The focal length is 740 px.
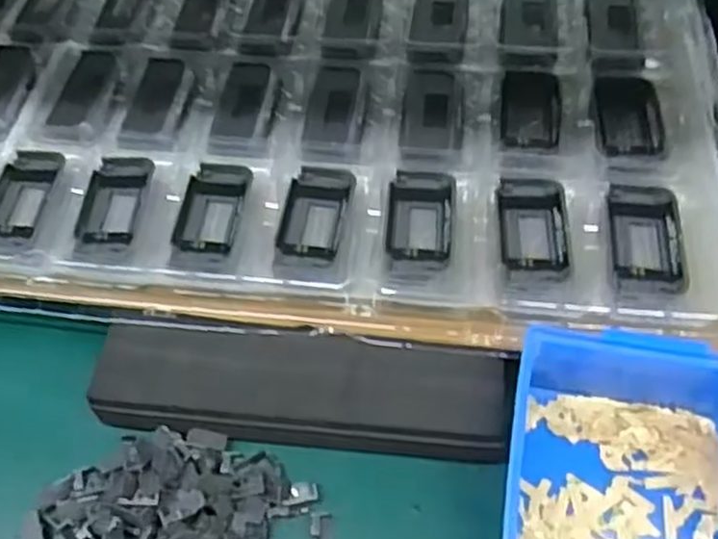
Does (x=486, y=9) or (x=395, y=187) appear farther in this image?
(x=486, y=9)

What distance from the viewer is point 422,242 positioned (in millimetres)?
412

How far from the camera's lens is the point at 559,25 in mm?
513

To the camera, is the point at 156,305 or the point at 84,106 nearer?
the point at 156,305

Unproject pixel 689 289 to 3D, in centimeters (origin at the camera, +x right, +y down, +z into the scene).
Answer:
(16.6, 1.0, 38.2)

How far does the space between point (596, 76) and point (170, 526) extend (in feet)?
1.196

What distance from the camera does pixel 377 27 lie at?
0.520 metres

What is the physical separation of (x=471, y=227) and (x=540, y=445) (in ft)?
0.399

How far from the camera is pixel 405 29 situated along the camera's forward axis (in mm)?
518

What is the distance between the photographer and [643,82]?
46.7cm

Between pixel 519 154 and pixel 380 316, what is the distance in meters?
0.136

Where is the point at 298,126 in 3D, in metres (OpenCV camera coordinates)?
(-0.038, -0.089, 0.466)

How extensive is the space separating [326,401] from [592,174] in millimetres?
198

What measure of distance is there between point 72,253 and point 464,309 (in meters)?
0.218

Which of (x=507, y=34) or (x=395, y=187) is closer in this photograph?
(x=395, y=187)

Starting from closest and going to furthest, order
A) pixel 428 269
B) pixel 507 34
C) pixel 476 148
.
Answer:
pixel 428 269 < pixel 476 148 < pixel 507 34

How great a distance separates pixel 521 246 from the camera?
410 millimetres

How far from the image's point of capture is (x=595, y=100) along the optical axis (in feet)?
1.523

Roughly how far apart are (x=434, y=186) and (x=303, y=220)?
3.08 inches

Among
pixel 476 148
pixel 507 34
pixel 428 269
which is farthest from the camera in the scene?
pixel 507 34

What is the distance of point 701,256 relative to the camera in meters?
0.394

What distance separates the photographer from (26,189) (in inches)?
17.45

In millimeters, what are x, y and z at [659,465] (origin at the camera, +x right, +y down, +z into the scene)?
(154, 101, 386)
